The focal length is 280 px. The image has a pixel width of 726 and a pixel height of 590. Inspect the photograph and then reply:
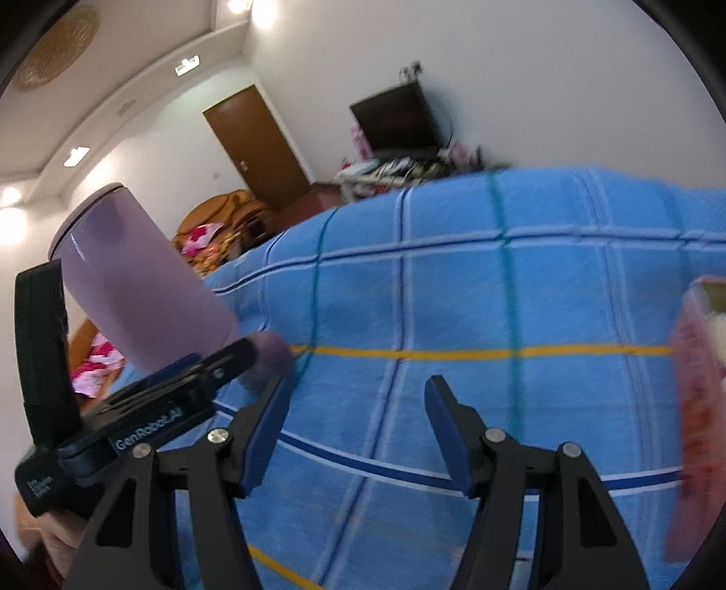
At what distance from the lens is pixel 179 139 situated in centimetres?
289.3

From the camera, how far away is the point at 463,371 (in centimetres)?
15.5

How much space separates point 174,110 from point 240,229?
95.15 inches

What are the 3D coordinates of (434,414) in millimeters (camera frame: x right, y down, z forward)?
(30, 38, 96)

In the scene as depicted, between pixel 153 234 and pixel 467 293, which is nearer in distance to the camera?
pixel 467 293

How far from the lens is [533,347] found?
13.9cm

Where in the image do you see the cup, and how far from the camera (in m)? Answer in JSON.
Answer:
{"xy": [141, 282], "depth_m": 0.202}

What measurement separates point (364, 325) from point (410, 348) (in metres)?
0.043

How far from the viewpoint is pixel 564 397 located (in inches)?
4.40

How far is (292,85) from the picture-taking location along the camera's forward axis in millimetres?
2375

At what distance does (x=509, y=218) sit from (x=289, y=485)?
0.748 ft

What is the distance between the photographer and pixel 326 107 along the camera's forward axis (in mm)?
2206

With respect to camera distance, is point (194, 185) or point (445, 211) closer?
point (445, 211)

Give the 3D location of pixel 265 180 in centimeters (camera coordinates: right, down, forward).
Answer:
(-137.3, -200.4, 380.8)

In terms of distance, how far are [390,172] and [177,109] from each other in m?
3.666

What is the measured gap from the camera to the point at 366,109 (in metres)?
1.551

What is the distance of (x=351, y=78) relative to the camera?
1.603m

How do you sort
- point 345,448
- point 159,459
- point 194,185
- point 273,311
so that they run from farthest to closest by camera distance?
point 194,185, point 273,311, point 345,448, point 159,459
